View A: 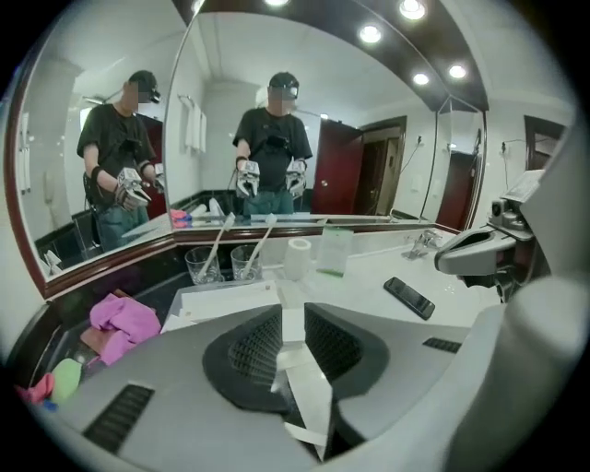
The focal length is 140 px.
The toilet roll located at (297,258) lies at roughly 36.7 centimetres from the camera.
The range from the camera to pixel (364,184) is 219.3 centimetres.
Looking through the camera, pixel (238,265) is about 31.8 centimetres away.
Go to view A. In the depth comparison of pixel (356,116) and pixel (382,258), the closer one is pixel (382,258).
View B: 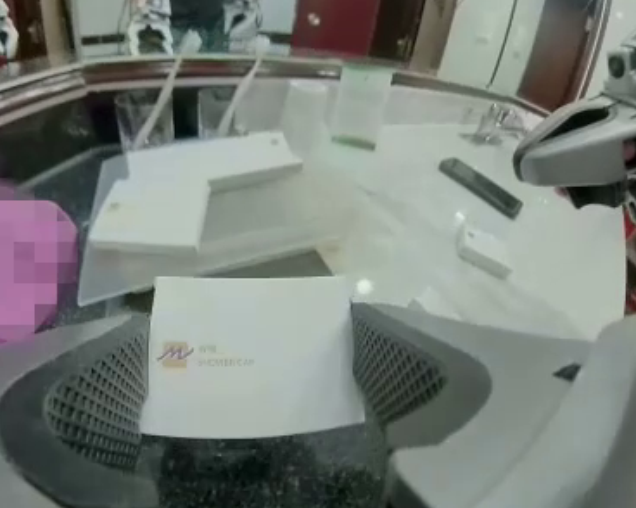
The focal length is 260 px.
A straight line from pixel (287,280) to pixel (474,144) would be 79.6 centimetres long.
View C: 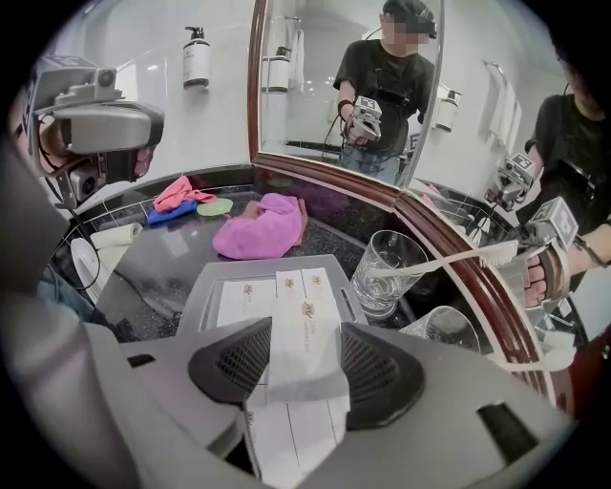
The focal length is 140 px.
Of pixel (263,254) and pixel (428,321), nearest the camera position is pixel (428,321).
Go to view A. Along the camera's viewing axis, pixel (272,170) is 89.0 centimetres out.
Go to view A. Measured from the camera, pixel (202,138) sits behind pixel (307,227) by 58.2 centimetres.
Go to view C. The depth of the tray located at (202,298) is 13.9 centimetres.
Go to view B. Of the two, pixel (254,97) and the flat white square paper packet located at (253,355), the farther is pixel (254,97).
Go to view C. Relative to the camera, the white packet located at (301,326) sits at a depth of 12.4 centimetres.
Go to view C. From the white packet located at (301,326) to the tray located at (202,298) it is 11.7 centimetres.
